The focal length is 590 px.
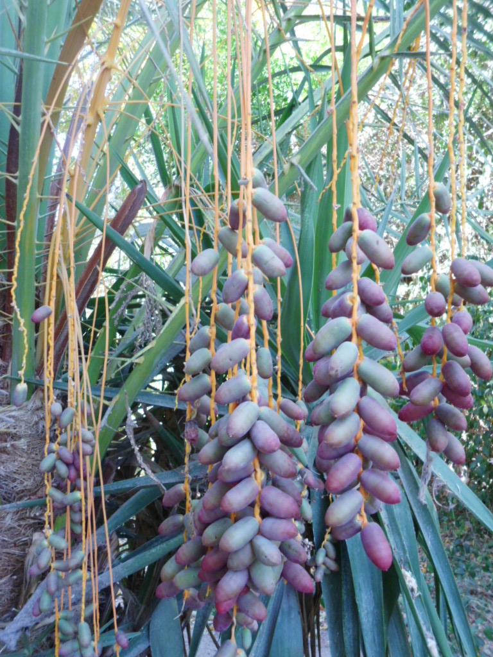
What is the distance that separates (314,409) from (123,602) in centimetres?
98

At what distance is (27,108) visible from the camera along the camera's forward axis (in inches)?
30.3

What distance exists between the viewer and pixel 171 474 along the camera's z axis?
0.94 metres

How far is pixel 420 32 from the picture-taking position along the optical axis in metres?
0.67

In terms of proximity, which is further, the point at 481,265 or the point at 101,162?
the point at 101,162

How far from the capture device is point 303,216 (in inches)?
38.1

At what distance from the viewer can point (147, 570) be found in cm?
112

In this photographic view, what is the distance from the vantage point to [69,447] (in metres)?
0.76

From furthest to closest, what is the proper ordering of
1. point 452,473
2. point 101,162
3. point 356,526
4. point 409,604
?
point 101,162
point 452,473
point 409,604
point 356,526

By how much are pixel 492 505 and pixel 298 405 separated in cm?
289

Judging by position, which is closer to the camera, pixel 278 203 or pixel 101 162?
pixel 278 203

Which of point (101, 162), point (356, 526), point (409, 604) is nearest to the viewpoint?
point (356, 526)

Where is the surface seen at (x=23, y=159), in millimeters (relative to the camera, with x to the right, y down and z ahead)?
(-302, -229, 798)

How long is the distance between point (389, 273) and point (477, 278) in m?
0.75

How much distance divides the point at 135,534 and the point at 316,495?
1.88 feet

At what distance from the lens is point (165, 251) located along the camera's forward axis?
1.55m

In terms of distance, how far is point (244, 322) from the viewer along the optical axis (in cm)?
43

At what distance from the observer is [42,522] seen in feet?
3.03

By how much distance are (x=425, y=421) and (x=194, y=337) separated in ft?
2.66

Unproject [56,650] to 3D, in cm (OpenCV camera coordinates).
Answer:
(-25, 41, 76)

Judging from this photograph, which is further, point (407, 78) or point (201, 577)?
point (407, 78)

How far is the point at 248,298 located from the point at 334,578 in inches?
22.5

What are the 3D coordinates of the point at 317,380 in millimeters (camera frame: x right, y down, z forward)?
(51, 38, 425)
